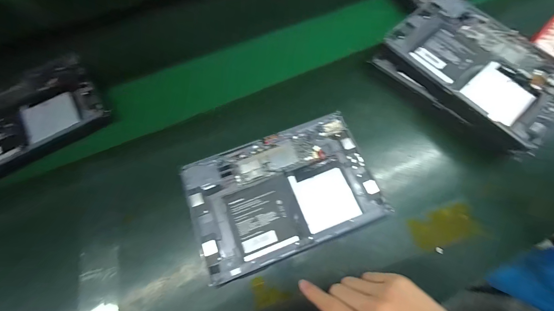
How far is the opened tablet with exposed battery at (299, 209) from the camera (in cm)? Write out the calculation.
Opposite edges: (192, 228), (363, 159)
Physical size ≈ 26.6 cm
Apparent size = √((363 - 192)² + (228 - 159)²) = 184 px
Focal length ≈ 240 px
Depth = focal length × physical size / apparent size = 240 × 26.6 / 184 = 34.7 cm
